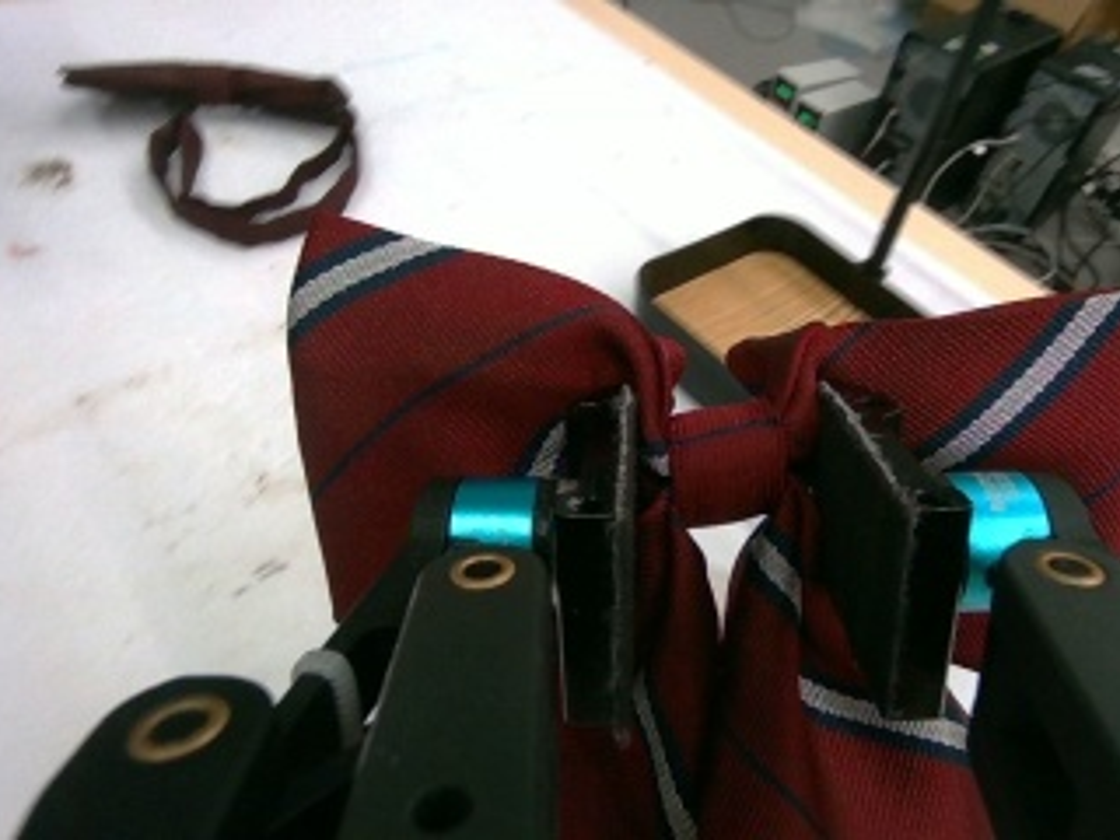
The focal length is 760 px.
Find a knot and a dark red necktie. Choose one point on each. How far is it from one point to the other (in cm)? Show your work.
Knot: pixel (726, 439), depth ≈ 9.8 cm
Dark red necktie: pixel (453, 344), depth ≈ 9.8 cm
Offset across the image ≈ 3.7 cm
Depth offset = 9.8 − 9.8 = 0.0 cm
Total distance = √(offset across the image² + depth offset²) = √(3.7² + 0.0²) = 3.7 cm
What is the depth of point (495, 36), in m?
0.491
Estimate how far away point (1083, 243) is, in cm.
167.9
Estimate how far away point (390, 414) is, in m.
0.100
